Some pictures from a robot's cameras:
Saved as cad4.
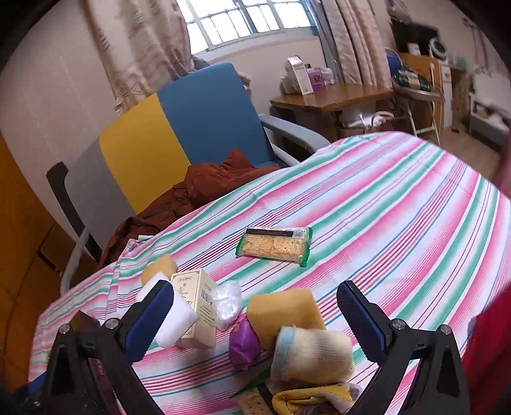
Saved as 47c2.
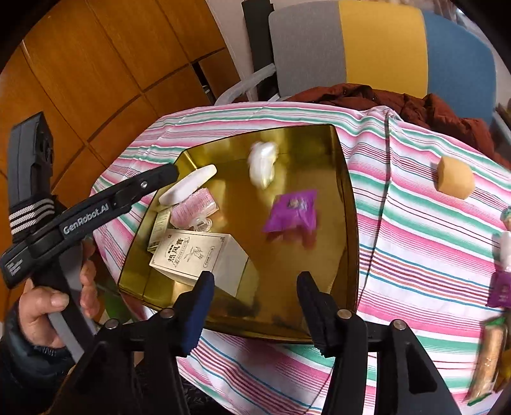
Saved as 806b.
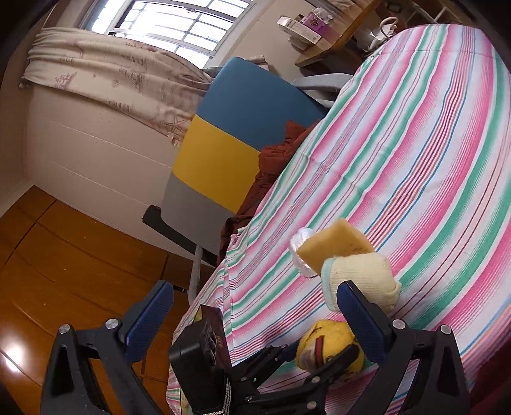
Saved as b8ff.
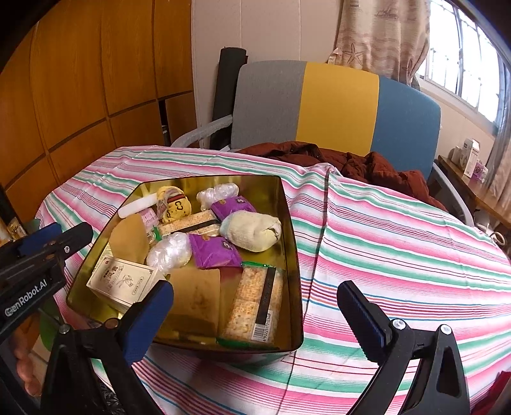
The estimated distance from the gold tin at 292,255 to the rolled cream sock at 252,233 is 6.1 centimetres.
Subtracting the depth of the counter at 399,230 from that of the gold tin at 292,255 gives -9.9 centimetres.
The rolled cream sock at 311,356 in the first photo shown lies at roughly 13.1 centimetres from the camera.
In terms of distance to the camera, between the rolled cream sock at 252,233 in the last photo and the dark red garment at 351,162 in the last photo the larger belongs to the dark red garment.
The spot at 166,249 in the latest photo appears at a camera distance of 22.7 centimetres.
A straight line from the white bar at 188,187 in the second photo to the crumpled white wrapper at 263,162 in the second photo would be 11.9 centimetres long.
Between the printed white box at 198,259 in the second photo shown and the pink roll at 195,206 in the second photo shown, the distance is 10.6 centimetres.
